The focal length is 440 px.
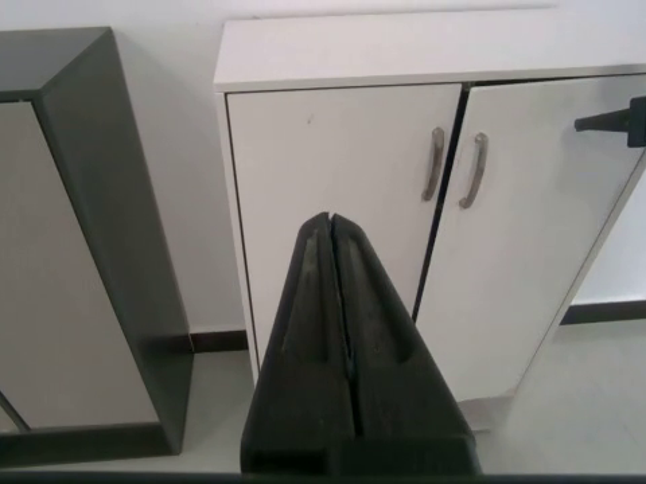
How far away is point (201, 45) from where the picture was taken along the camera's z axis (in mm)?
636

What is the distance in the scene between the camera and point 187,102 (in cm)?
68.6

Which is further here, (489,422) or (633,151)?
(489,422)

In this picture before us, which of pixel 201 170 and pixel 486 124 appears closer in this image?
pixel 486 124

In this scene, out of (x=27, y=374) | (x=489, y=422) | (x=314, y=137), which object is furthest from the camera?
(x=489, y=422)

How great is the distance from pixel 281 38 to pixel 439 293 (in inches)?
16.08

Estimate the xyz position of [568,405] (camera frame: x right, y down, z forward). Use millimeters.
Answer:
(534, 357, 984)

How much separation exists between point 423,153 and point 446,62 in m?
0.097

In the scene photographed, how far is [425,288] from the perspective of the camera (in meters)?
0.637

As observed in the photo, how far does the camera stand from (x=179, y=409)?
88.7 cm

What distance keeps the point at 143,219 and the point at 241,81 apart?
37.3 centimetres

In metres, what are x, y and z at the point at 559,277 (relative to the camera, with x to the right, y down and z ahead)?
(0.344, 0.052, 0.662)

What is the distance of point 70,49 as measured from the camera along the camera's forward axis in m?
0.516

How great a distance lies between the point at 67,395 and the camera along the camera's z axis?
697mm

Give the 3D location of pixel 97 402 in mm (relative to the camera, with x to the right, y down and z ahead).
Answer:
(-383, 273, 717)

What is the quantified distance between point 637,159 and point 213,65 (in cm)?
57.7

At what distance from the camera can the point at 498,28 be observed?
568 mm

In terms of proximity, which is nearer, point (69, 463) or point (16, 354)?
point (16, 354)

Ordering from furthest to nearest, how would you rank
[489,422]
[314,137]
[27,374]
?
[489,422] > [27,374] > [314,137]

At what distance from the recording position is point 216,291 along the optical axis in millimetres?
944

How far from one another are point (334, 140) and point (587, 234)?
1.258 feet

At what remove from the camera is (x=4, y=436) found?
744mm

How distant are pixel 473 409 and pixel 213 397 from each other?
1.804ft
